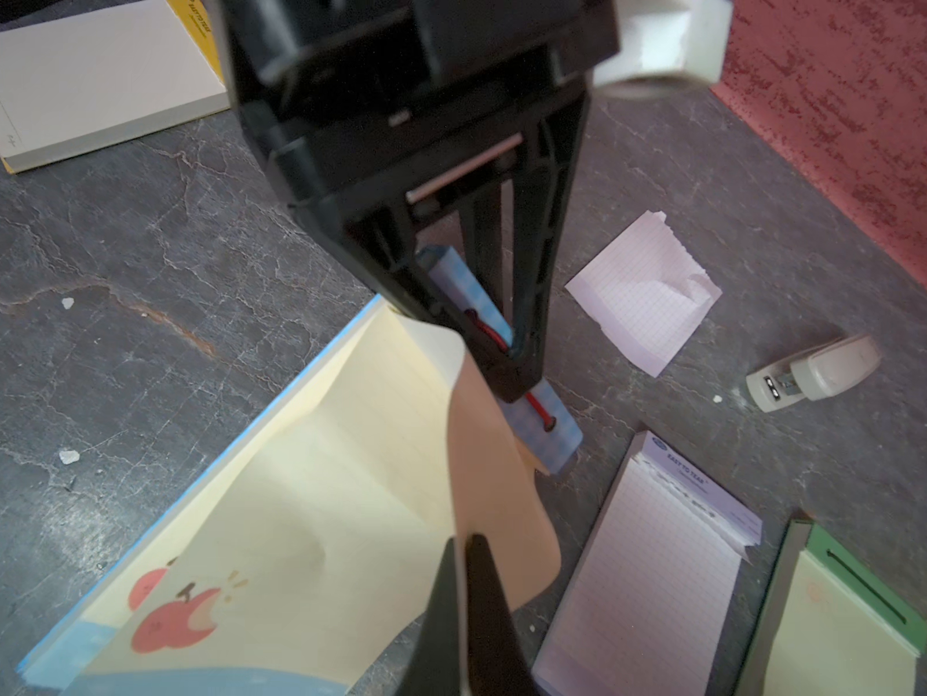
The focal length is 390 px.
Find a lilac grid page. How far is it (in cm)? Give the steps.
Position in the image: (635, 631)
Edge pixels: (579, 568), (720, 632)
Span in the image = sqrt((720 - 579)^2 + (632 - 568)^2) = 155 px
Physical span ≈ 9.3 cm
Distance = focal length * physical span / span in the image = 390 * 9.3 / 155 = 23.4 cm
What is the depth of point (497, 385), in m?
0.12
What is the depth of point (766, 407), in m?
0.29
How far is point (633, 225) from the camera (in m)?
0.33
